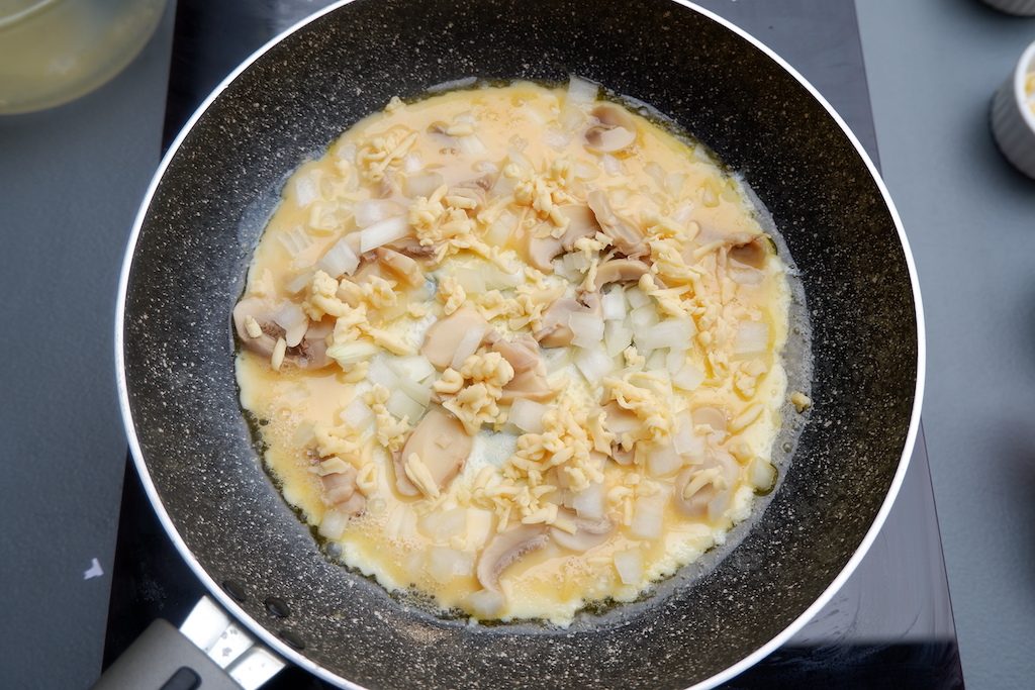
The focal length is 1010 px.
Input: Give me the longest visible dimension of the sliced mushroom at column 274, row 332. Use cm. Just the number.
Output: 3.6
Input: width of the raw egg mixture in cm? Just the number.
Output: 18.2
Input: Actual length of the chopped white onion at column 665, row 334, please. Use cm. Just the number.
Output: 2.0
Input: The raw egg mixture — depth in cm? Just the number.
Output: 32.7
